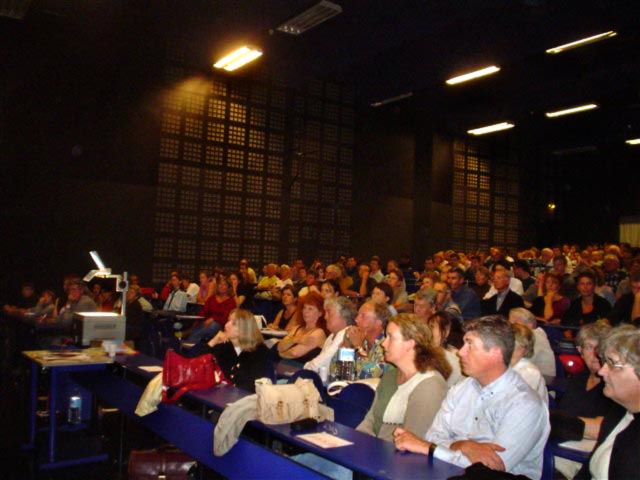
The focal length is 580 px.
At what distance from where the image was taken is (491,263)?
39.7ft

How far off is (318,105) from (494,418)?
40.4ft

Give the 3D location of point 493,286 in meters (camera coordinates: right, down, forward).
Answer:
(2.43, 0.65, 8.09)

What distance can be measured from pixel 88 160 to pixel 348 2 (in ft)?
20.0

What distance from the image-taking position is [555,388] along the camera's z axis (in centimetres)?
439

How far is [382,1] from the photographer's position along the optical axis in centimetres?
801

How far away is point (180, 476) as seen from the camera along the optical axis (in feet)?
12.5

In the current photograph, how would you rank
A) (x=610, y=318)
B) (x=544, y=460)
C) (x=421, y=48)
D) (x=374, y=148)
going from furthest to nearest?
(x=374, y=148) > (x=421, y=48) > (x=610, y=318) > (x=544, y=460)

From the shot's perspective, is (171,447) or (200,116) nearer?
(171,447)

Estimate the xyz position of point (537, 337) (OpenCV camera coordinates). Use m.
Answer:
(1.93, 0.86, 5.12)

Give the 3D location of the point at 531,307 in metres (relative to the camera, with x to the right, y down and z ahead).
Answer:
(2.85, 0.91, 7.79)

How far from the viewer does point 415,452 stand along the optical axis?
240 cm

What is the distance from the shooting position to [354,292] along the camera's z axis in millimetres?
10094

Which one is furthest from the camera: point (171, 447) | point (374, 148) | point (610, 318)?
point (374, 148)

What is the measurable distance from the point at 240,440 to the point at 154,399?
109cm

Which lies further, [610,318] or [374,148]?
[374,148]

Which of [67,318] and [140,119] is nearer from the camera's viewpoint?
[67,318]

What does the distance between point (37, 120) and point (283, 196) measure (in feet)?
17.6

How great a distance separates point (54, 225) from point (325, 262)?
6154mm

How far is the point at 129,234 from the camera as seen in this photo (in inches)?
458

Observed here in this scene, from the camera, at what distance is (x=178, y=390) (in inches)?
148

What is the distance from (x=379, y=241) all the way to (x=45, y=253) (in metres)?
7.89

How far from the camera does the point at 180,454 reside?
3900 mm
